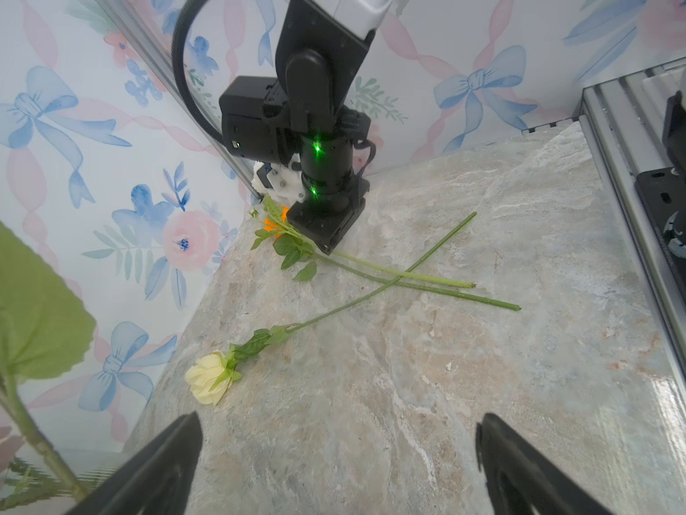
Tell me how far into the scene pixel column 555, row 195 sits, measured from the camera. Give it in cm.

About 39.9 centimeters

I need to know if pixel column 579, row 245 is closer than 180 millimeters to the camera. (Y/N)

N

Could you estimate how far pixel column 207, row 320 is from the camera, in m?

About 0.578 meters

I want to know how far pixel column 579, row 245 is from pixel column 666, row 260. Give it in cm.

About 7.0 centimeters

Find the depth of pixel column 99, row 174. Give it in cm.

About 51.5 centimeters

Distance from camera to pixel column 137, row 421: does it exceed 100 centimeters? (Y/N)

N

